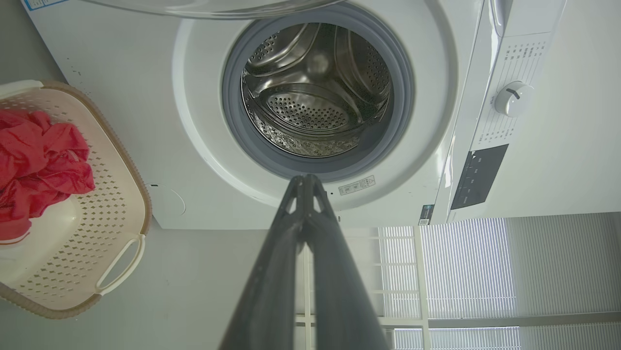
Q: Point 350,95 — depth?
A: about 79.2 centimetres
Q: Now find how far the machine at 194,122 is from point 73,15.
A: about 24.5 centimetres
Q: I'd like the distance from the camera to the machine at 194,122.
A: about 47.1 centimetres
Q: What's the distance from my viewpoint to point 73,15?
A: about 36.2 centimetres
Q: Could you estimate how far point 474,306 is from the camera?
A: about 175.3 centimetres
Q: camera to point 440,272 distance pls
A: about 186.7 centimetres
